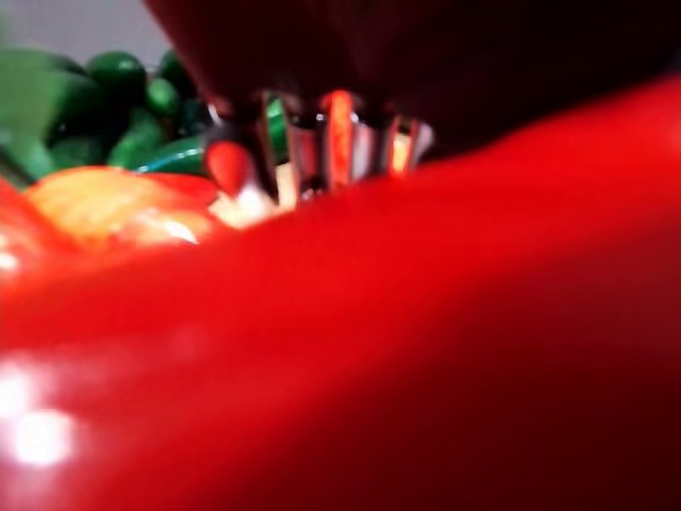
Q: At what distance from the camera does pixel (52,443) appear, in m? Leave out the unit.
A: 0.065
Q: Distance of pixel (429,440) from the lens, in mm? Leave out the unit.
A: 63
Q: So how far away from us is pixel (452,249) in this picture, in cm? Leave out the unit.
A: 7.9
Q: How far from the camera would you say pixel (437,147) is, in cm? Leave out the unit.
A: 7.9
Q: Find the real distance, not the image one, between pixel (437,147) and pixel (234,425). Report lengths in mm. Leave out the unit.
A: 79
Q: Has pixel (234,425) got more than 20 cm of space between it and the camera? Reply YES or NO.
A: NO
